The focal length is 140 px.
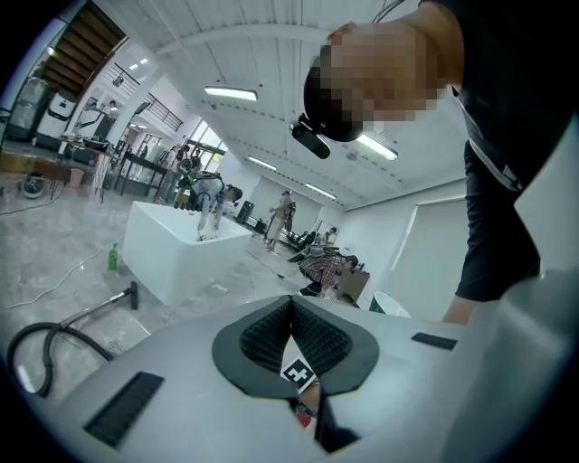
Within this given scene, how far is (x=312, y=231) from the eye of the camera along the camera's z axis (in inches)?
199.97

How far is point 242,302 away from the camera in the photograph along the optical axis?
1.327 metres

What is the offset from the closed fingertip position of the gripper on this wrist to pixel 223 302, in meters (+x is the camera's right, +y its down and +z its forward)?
(-0.648, 0.681, 1.075)

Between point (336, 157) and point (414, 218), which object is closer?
point (414, 218)

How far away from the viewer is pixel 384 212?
3.181 meters

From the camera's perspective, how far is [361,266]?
3.098 m

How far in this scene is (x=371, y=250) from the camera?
3.081 m

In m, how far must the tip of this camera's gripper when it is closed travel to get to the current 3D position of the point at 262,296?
1.762

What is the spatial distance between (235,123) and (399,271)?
5.366 meters

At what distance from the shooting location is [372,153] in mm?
2241

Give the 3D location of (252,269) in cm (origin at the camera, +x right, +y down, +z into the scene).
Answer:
(-60.8, 70.6, 222.9)

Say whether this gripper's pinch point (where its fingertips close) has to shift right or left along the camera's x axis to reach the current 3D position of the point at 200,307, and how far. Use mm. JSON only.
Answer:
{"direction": "left", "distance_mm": 765}

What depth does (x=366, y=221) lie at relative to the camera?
3.831 meters

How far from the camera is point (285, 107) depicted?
209.6cm

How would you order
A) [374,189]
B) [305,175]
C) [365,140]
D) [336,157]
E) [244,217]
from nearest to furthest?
[365,140] → [336,157] → [374,189] → [305,175] → [244,217]

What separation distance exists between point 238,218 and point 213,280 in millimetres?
4234

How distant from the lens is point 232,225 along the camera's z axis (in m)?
2.201

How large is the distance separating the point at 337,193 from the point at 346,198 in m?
0.363

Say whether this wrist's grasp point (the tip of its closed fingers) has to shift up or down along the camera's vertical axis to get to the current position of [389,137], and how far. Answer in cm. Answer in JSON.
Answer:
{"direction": "up", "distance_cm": 151.7}

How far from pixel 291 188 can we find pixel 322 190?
114.1 cm

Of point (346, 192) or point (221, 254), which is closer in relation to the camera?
point (221, 254)

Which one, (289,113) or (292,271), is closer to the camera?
(289,113)

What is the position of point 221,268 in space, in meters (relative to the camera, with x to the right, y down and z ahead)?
(-0.779, 0.460, 1.458)

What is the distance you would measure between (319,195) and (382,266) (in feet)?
10.644

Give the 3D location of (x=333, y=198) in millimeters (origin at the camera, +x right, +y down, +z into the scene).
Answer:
(1603, -1077, 4728)

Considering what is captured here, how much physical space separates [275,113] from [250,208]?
3.514 metres

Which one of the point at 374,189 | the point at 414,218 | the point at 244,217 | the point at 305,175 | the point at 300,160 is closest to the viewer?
the point at 414,218
